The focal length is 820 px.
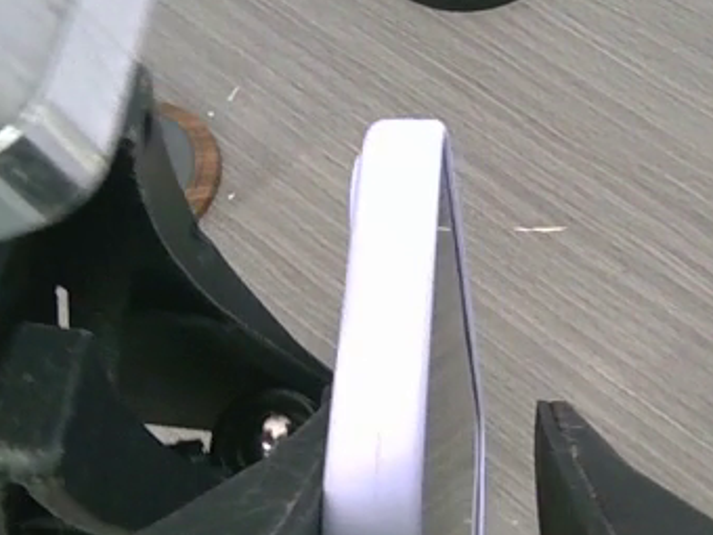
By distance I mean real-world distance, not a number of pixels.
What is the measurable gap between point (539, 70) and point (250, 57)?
0.530ft

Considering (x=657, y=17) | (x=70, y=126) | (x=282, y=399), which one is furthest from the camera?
(x=657, y=17)

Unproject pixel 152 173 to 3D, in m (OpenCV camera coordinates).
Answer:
(-0.036, -0.017, 0.156)

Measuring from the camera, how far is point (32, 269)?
5.62 inches

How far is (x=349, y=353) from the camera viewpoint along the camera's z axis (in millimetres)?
108

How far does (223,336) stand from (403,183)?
0.248ft

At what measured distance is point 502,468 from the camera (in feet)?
1.15

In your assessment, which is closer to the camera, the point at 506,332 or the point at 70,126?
the point at 70,126

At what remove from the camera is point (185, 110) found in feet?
1.51

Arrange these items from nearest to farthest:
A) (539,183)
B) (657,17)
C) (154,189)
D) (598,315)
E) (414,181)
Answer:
(414,181)
(154,189)
(598,315)
(539,183)
(657,17)

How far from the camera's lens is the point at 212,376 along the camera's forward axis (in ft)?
0.63

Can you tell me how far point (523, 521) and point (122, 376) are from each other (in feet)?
0.68

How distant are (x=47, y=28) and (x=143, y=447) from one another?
0.265 feet

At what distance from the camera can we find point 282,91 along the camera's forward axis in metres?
0.47

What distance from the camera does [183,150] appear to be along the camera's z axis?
442 mm

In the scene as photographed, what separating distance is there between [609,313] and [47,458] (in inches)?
12.32

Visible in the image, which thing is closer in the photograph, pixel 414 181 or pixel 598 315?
pixel 414 181

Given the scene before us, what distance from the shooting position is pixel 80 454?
0.12 m

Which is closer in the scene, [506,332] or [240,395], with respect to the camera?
[240,395]

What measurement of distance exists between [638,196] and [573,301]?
0.228 ft

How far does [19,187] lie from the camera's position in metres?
0.08

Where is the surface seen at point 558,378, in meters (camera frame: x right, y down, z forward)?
(0.093, 0.051, 0.366)

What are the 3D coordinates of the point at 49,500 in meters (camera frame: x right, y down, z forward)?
(-0.040, 0.031, 0.113)
